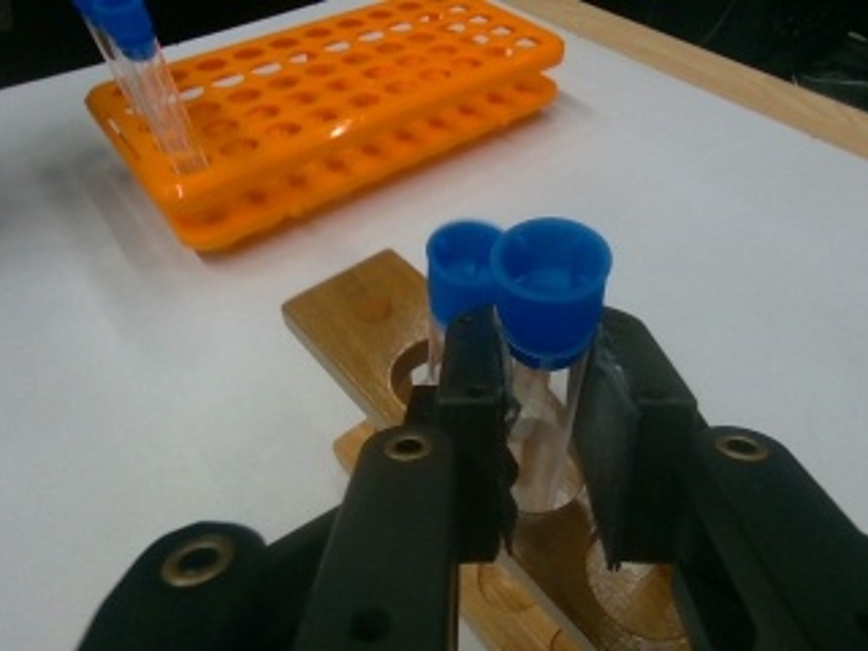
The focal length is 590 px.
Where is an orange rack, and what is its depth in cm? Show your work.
Pixel: (337, 101)
Edge pixels: (135, 174), (560, 43)
Apparent size = √((560 - 135)² + (174 - 43)²) = 445 px
Physical size ≈ 23.7 cm
Distance = focal length · physical size / apparent size = 590 · 23.7 / 445 = 31.4 cm
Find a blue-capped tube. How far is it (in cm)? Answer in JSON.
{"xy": [549, 253], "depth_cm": 7.2}
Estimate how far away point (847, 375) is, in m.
0.24
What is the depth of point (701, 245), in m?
0.30
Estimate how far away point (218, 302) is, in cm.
27.1
